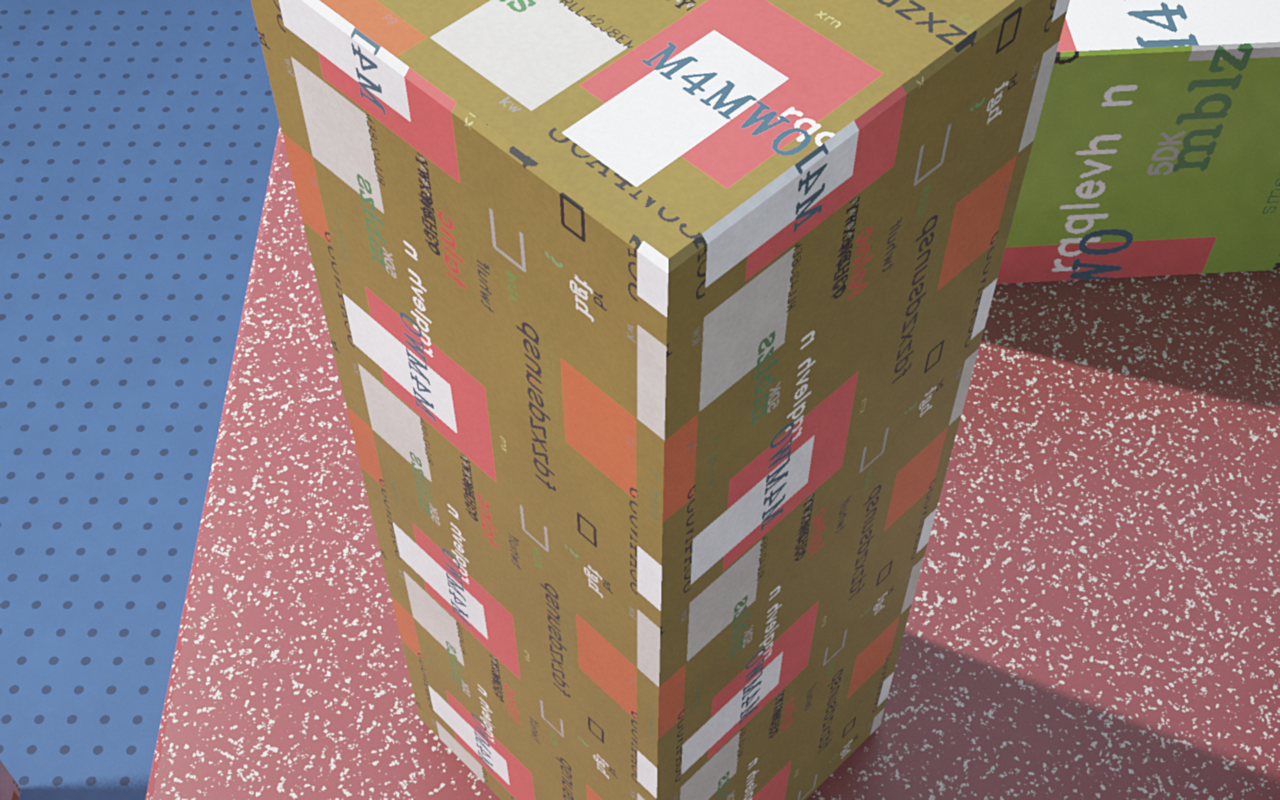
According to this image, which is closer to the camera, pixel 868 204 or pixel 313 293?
pixel 868 204

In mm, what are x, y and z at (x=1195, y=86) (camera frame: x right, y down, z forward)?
(123, -69, 362)

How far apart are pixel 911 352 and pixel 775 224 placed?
2.29 inches

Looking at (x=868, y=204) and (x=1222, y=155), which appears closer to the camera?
(x=868, y=204)

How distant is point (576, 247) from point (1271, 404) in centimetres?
27.2

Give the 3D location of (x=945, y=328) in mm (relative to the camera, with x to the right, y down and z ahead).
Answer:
(42, -10, 224)

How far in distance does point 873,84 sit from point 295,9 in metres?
0.065

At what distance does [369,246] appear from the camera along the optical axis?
0.208 meters

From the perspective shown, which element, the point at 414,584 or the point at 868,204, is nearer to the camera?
the point at 868,204

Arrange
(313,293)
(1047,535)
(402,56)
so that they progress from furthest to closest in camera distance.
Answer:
(313,293) → (1047,535) → (402,56)

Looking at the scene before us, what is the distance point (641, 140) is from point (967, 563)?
0.218 meters

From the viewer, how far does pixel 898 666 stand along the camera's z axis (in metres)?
0.347

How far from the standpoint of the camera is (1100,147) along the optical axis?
1.231 ft

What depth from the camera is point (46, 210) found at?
1460 millimetres

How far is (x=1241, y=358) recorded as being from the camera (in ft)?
1.305

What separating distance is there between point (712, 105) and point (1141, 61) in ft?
0.708

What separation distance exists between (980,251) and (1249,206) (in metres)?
0.207

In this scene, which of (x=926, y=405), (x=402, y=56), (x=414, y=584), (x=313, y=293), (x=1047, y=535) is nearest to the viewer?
(x=402, y=56)

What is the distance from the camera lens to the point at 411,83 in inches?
6.81

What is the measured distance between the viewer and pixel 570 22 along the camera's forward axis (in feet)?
0.583

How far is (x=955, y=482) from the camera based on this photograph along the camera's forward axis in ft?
1.232

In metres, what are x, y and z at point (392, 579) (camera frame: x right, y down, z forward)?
(-0.044, 0.032, 0.292)

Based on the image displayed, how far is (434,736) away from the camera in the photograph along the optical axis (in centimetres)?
33.7
